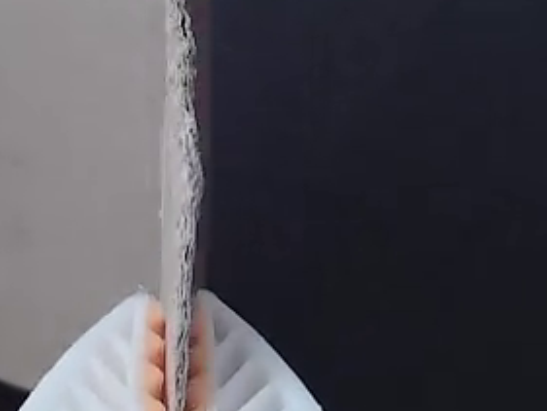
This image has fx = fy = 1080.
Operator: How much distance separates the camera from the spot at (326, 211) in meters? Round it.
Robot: 0.30 m
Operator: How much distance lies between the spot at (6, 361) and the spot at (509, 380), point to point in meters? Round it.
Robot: 0.14 m
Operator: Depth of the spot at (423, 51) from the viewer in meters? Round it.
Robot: 0.30 m
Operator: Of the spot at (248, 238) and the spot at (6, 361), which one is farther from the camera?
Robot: The spot at (248, 238)
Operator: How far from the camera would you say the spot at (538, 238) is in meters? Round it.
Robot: 0.28 m
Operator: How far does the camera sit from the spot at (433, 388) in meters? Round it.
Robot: 0.28 m
